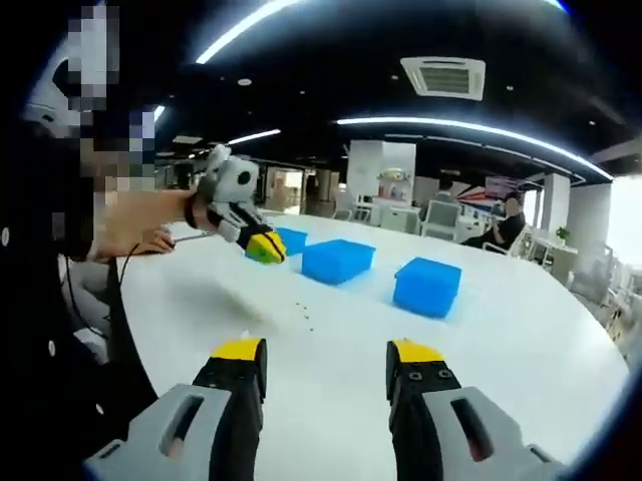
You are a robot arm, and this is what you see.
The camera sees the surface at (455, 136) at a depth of 12.0 ft.
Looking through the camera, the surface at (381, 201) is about 13.3 ft away.
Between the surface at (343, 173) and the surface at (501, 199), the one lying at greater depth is the surface at (343, 173).
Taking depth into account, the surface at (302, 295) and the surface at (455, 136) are 16.6 ft apart.
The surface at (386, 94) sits 8.3 ft from the camera.
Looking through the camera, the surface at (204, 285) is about 1.2 ft away.
